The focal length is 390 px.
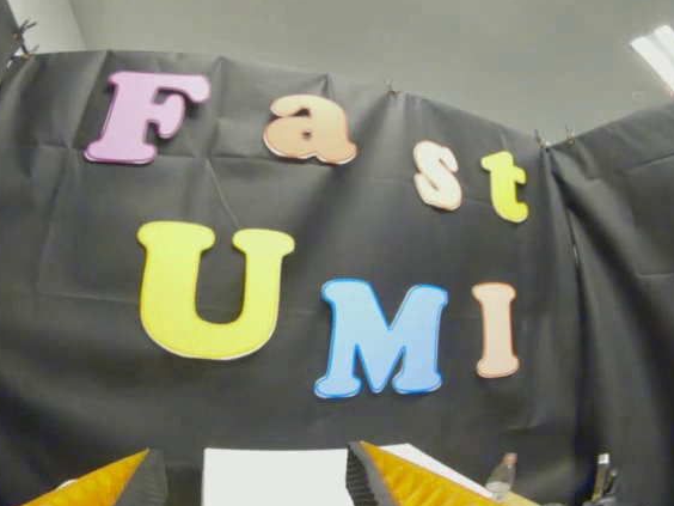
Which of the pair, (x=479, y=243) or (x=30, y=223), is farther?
(x=479, y=243)

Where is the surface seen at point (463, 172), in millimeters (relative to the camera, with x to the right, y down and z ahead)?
(430, -302, 1211)

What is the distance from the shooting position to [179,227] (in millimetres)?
796

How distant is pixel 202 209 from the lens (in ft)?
2.753

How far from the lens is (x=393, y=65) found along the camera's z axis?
2316 mm

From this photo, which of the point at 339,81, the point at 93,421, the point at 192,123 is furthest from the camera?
the point at 339,81

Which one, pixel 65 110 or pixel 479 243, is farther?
pixel 479 243

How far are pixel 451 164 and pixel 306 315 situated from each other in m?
0.741

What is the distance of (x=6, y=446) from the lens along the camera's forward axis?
47.0 cm

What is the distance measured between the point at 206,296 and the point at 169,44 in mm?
2311

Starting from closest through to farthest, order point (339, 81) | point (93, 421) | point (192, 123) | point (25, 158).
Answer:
point (93, 421) < point (25, 158) < point (192, 123) < point (339, 81)

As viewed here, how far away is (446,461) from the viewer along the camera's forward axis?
0.884 meters

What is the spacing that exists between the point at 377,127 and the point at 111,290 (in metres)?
0.902

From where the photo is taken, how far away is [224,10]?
188.2cm

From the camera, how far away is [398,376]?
0.902m

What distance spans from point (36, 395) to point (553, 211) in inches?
67.00

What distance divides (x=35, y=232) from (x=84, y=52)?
706 mm

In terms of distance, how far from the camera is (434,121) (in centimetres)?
124.4

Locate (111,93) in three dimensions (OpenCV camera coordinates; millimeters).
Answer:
(-584, -519, 834)

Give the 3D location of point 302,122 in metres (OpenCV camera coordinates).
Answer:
(-0.080, -0.415, 1.016)

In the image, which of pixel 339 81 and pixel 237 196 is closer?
pixel 237 196

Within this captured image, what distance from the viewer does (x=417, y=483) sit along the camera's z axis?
0.109m

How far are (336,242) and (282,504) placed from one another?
678mm
